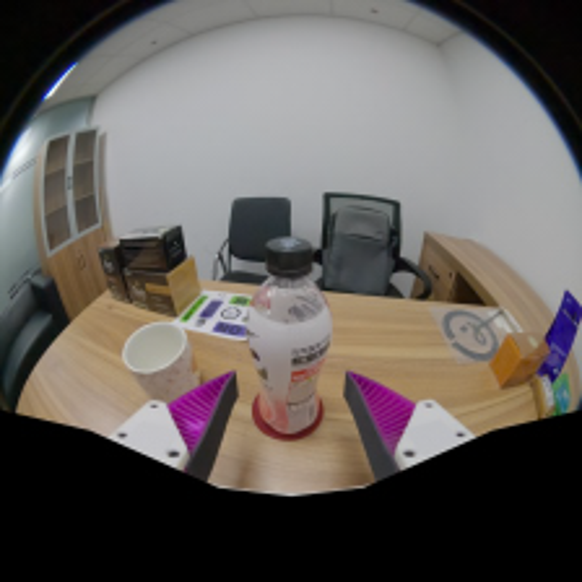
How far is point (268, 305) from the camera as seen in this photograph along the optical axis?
0.147 meters

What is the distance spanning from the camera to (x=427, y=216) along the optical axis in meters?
1.342

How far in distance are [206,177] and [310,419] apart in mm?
1702

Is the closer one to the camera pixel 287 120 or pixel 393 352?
pixel 393 352

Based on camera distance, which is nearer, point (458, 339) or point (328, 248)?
point (458, 339)

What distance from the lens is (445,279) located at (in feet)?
2.772

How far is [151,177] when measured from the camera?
148.1 centimetres

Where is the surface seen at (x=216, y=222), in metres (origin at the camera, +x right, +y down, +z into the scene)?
(-0.568, -0.520, 1.618)

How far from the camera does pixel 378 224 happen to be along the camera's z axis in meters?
0.971

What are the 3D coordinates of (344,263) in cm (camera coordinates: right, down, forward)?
(24.1, -12.1, 101.6)

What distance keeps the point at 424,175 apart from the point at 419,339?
1.387m

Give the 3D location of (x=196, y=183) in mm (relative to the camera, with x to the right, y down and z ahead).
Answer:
(-723, -813, 1479)

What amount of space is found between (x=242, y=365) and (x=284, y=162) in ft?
4.600

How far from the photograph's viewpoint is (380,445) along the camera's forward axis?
0.075 m

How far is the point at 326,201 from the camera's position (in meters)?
1.118

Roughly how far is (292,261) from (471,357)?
405 millimetres

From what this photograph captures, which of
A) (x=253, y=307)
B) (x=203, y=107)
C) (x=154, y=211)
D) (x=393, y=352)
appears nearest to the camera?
(x=253, y=307)

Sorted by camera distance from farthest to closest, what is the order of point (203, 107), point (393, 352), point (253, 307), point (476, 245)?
point (203, 107), point (476, 245), point (393, 352), point (253, 307)

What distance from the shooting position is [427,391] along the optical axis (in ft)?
0.872

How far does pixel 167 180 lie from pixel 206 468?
6.457 ft

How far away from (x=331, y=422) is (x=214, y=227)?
1.672m

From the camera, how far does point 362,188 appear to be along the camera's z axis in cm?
134.9
